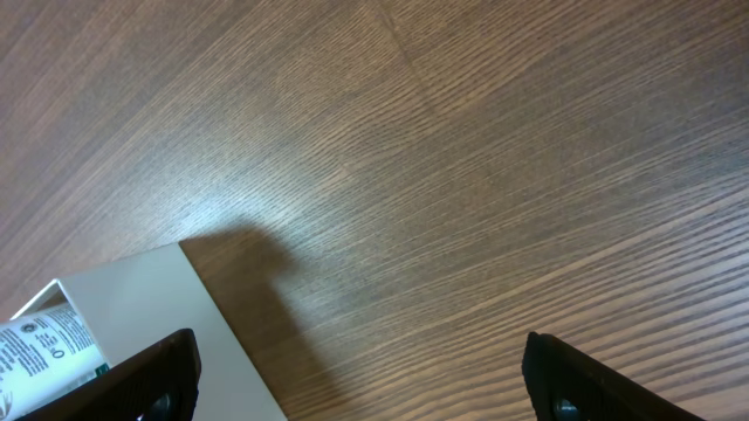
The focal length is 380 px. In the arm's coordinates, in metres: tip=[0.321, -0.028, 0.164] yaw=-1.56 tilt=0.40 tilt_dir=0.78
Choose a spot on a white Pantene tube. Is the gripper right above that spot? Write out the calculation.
White Pantene tube: at (50, 357)
Going straight down, the gripper lands at: (444, 225)
Offset right in the image: about -0.231 m
Offset up in the image: about -0.081 m
Image right, in the arm's axes = (cos(yaw), sin(yaw)) = (cos(-1.56), sin(-1.56)) = (0.011, -1.000)
Image up, in the arm's axes = (-sin(yaw), cos(yaw)) = (1.000, 0.011)
Move = offset right * image right + offset up * image up = -0.231 * (0.011, -1.000) + (-0.081) * (1.000, 0.011) = (-0.084, 0.230) m
New position = tip + move = (0.321, -0.028) + (-0.084, 0.230) = (0.237, 0.202) m
Length of the move = sqrt((-0.084)^2 + 0.230^2) = 0.245 m
Lined up (within 0.02 m)? 0.245 >= 0.02, so no
